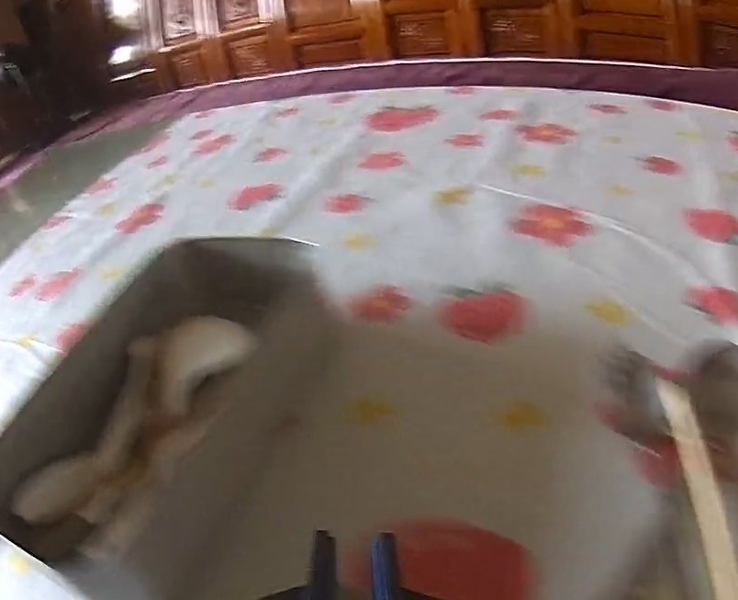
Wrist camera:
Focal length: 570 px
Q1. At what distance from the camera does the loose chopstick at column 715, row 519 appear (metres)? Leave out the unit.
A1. 0.188

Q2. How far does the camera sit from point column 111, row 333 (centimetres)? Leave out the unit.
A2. 30.8

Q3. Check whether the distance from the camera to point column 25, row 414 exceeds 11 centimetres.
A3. yes

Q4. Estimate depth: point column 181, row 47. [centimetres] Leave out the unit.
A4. 152.0

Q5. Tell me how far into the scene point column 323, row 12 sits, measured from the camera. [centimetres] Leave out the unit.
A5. 131.2

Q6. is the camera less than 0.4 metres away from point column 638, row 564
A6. yes

